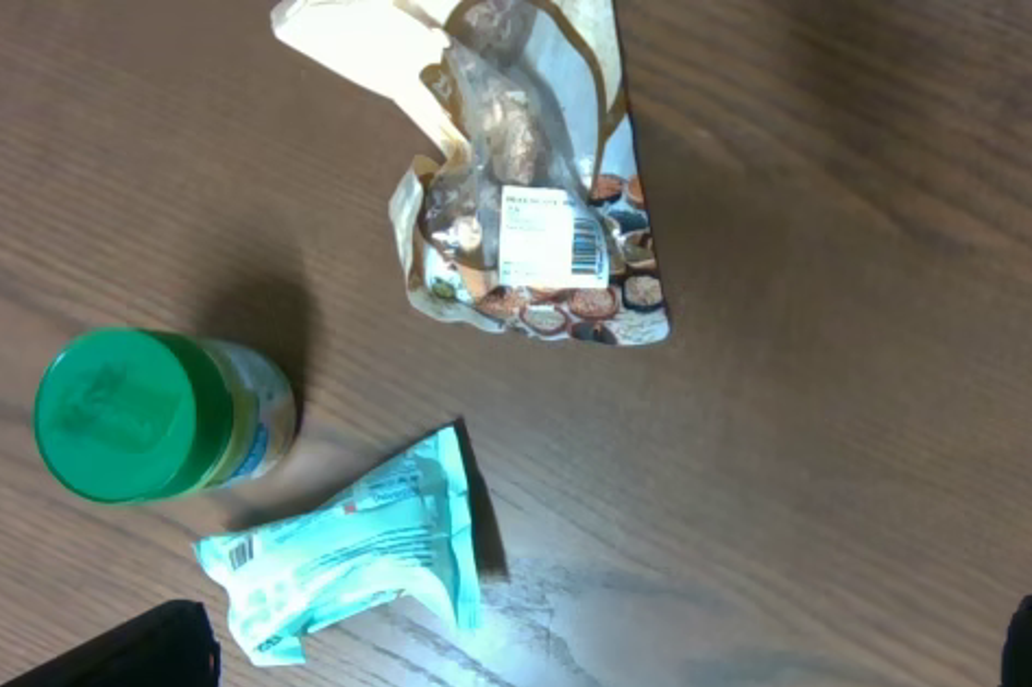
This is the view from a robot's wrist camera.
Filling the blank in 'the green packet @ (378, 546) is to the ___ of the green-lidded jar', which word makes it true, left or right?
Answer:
Right
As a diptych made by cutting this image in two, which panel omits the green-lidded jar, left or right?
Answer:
Right
